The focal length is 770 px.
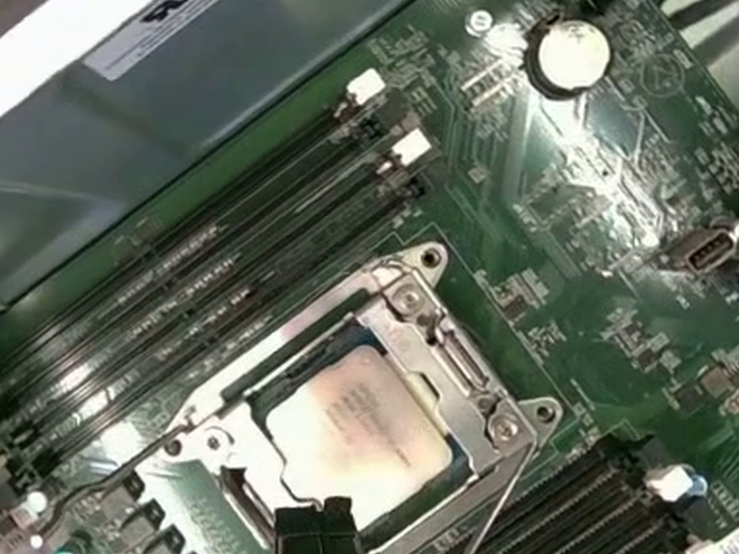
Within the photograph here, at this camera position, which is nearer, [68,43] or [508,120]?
[68,43]

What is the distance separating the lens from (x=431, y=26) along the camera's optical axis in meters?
0.22

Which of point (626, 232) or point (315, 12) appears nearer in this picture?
point (315, 12)

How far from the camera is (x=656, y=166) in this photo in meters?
0.23

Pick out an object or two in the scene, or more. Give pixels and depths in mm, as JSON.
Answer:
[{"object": "thin metal locking lever", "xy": [492, 512], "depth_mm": 231}, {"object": "cpu cover", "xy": [446, 342], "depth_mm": 222}]

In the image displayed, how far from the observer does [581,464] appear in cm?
22.9

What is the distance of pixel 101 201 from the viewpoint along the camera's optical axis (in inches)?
7.47

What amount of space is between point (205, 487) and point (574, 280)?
0.12 m

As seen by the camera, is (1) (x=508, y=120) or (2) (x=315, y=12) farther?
(1) (x=508, y=120)

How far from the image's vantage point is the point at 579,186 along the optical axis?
22.9cm

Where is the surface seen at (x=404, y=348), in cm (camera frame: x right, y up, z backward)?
(0.9, -2.0, -22.0)

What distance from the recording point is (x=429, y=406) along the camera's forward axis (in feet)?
0.73

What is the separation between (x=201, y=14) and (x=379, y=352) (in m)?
0.12

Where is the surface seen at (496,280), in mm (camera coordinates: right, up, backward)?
(36, -1, -229)

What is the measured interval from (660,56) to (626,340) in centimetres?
8.2

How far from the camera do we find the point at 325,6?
0.564 feet

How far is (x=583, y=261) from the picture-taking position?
23.1 cm

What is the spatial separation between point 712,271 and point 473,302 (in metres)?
0.07
